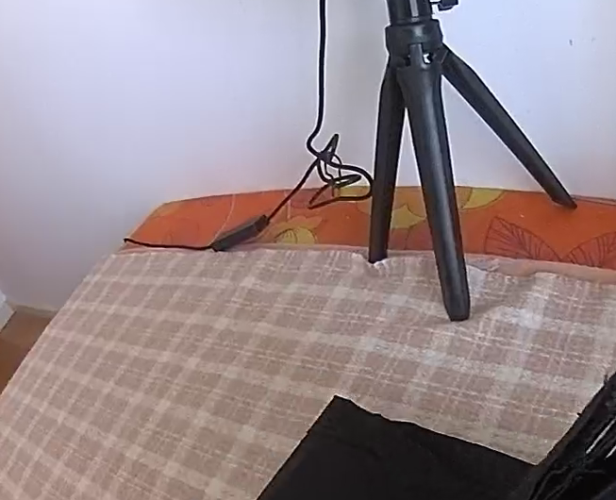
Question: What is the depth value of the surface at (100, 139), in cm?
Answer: ~74.1 centimetres

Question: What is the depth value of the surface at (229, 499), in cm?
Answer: ~32.3 centimetres

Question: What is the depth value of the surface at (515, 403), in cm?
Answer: ~28.8 centimetres

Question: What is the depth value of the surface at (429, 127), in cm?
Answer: ~32.7 centimetres

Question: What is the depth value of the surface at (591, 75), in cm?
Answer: ~34.0 centimetres

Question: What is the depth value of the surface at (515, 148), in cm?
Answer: ~37.2 centimetres

